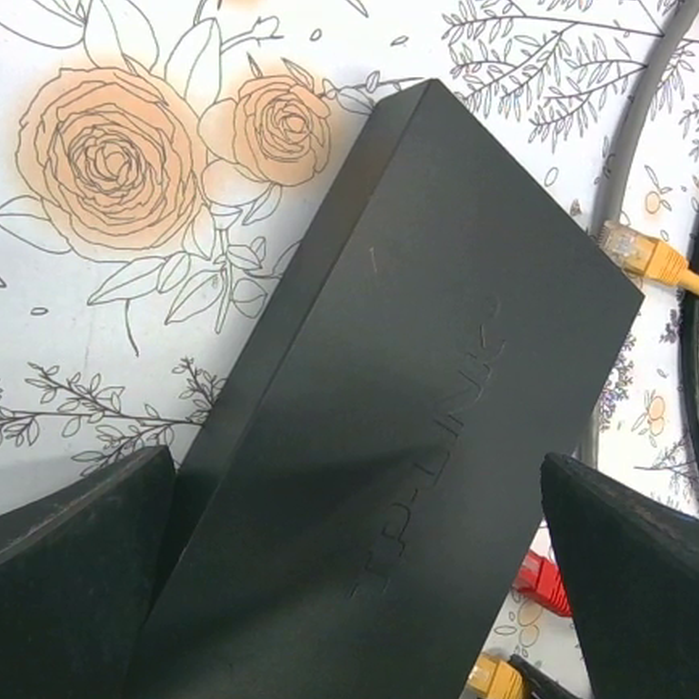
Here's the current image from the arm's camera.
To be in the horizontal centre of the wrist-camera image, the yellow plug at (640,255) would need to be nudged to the left.
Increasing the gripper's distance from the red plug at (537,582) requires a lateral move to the left.
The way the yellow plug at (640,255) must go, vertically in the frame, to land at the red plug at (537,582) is down.
